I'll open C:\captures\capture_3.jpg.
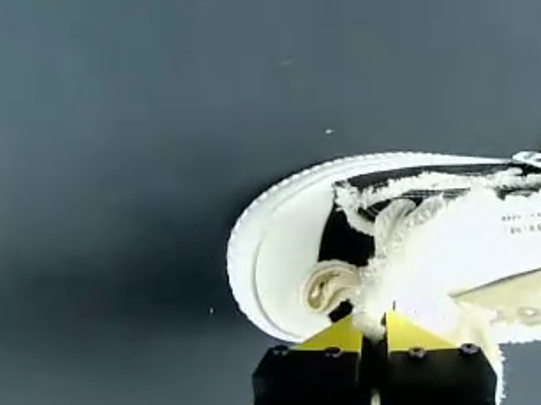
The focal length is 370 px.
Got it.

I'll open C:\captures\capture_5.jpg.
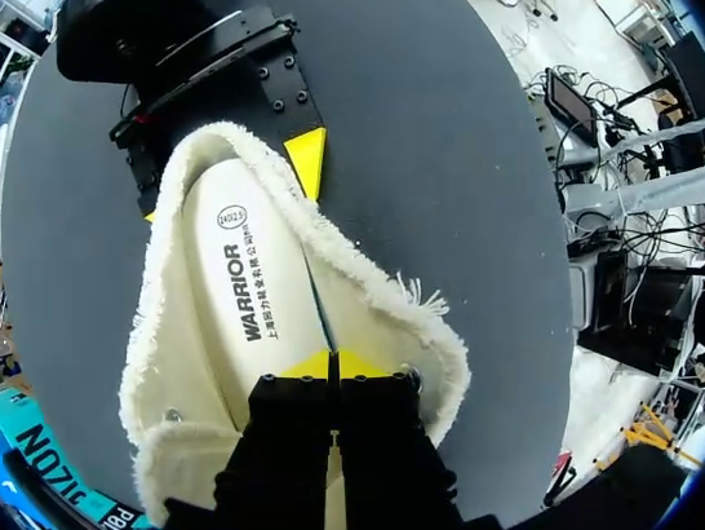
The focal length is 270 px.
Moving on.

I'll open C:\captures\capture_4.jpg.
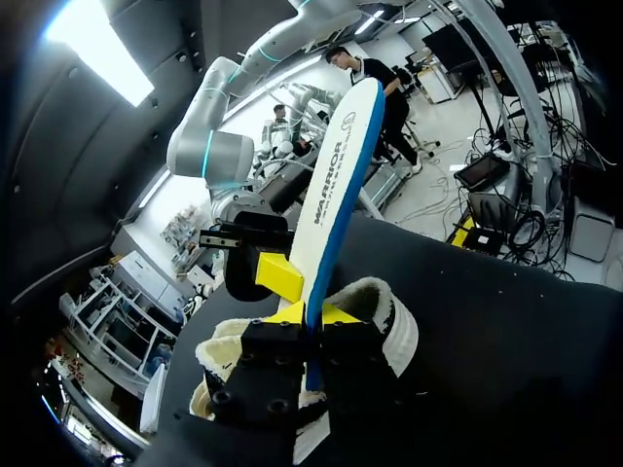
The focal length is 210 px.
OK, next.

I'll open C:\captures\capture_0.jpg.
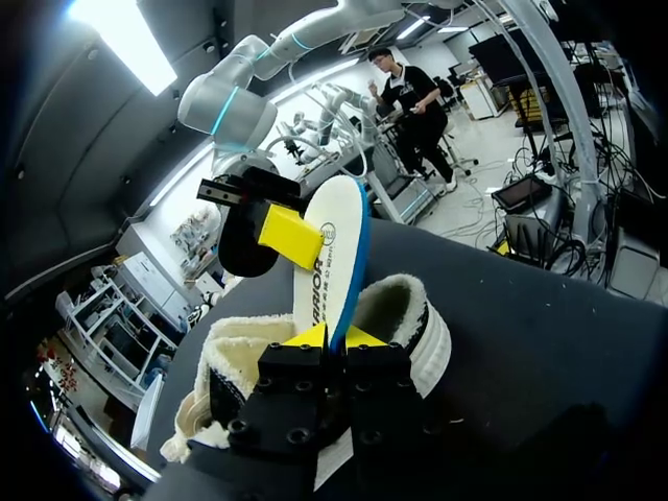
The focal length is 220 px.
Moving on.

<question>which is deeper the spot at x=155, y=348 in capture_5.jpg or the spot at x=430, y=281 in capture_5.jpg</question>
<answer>the spot at x=430, y=281 in capture_5.jpg</answer>
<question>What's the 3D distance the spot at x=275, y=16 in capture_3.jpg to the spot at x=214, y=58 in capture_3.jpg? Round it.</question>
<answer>5 centimetres</answer>
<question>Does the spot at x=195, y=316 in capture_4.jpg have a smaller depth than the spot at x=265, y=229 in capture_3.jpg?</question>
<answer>no</answer>
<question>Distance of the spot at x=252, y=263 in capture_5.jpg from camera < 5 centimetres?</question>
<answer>no</answer>
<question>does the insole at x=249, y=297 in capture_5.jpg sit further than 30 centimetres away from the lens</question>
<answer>no</answer>
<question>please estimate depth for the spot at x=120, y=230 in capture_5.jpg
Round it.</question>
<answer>15 centimetres</answer>
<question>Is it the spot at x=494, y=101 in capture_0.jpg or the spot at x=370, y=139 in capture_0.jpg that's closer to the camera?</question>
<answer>the spot at x=370, y=139 in capture_0.jpg</answer>
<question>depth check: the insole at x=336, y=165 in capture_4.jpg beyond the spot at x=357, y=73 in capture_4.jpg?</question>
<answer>no</answer>
